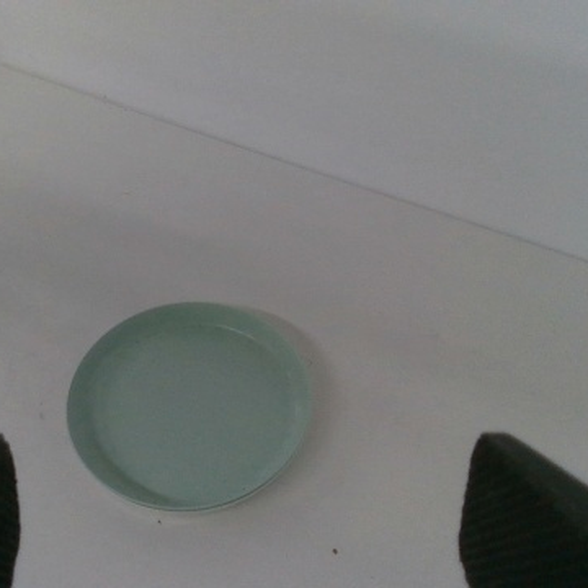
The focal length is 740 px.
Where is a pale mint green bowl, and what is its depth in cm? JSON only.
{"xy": [188, 402], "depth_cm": 57.8}
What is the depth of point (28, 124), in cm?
84.6
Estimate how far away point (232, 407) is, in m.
0.573
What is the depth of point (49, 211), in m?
0.749
